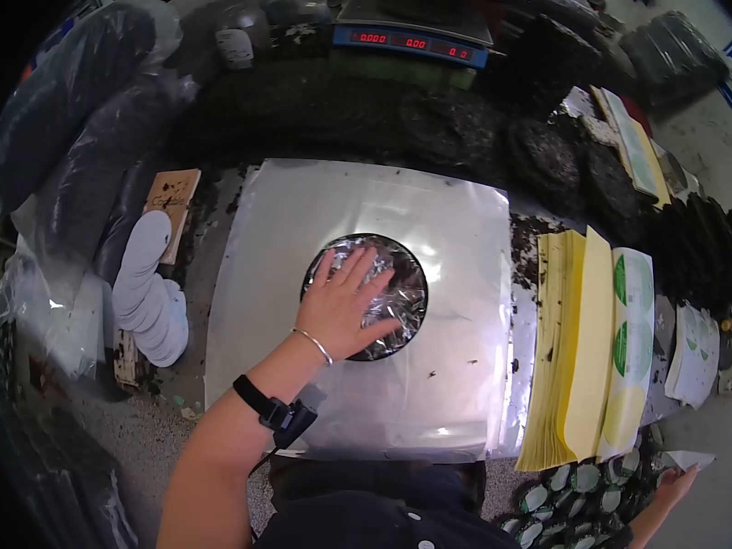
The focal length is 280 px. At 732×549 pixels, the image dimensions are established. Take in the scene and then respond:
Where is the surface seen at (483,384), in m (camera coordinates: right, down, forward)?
(0.197, 0.188, 0.423)

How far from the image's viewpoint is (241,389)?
27.8 cm

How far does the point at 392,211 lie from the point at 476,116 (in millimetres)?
271

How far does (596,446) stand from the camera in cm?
38.1

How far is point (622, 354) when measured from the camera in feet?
1.331

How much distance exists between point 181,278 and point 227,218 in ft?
0.481

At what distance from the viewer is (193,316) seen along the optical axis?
17.40 inches

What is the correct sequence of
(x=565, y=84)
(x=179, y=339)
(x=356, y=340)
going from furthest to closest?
(x=565, y=84) > (x=179, y=339) > (x=356, y=340)

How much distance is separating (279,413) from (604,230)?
766 millimetres

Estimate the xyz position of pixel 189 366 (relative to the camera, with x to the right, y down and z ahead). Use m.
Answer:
(-0.328, 0.161, 0.424)

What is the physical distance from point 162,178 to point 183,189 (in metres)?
0.085

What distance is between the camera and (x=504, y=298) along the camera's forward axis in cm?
46.9

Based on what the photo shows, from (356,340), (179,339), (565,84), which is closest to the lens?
(356,340)

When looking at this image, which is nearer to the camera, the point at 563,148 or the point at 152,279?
the point at 152,279

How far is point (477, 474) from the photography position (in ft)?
1.315

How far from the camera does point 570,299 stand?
447 millimetres

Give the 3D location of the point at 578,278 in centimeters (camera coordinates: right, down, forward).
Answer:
(41.7, 0.4, 44.3)

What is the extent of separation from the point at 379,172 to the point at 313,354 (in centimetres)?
34.4

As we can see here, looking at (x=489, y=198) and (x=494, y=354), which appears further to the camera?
(x=489, y=198)

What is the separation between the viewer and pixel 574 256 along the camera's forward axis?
1.511 ft

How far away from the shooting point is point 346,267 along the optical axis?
39.7 cm

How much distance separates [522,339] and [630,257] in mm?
380
